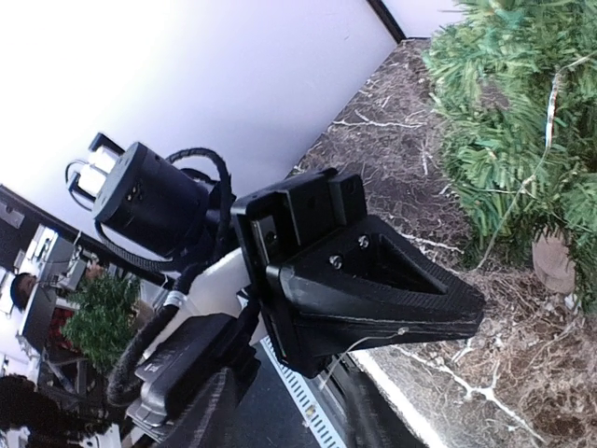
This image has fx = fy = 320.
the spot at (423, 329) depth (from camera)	11.1 cm
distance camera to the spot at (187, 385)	9.2 cm
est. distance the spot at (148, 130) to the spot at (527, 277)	79.2 cm
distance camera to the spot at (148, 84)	63.8 cm
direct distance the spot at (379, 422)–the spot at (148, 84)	76.4 cm
